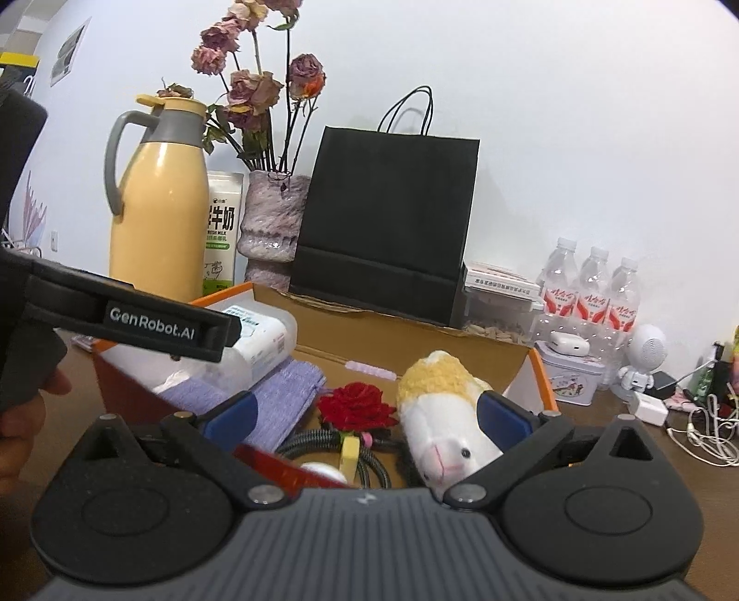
point-to-point distance the point at (301, 98)–the point at (283, 214) (meters) = 0.200
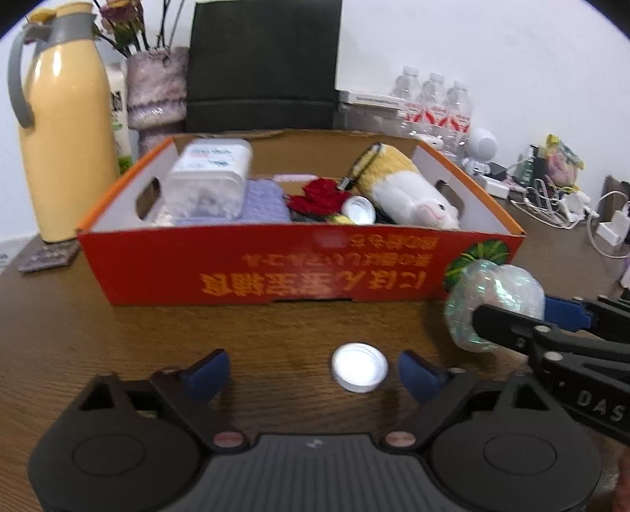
point-to-point distance the point at (198, 351)–the point at (289, 360) (meters) = 0.057
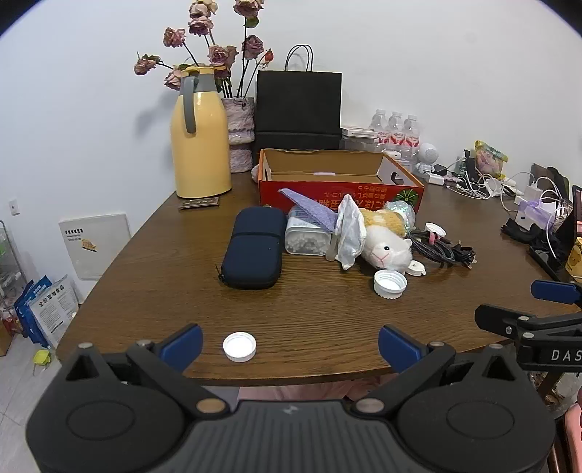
point-to-point distance the point at (322, 102)–the point at (389, 58) (meters) = 0.343
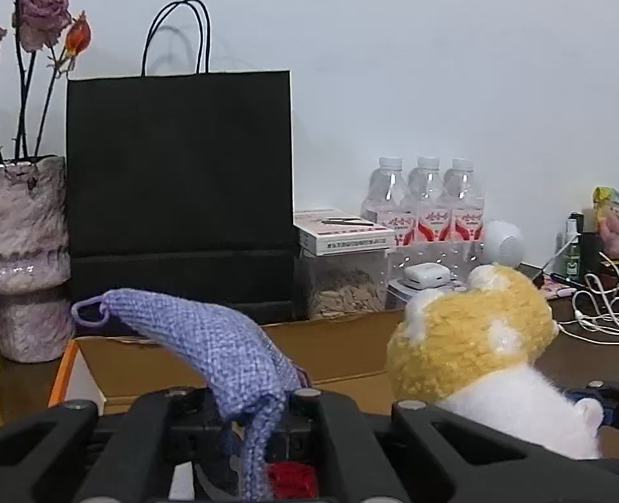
point-to-point distance the point at (30, 316)–the point at (76, 112) (meters) = 0.239
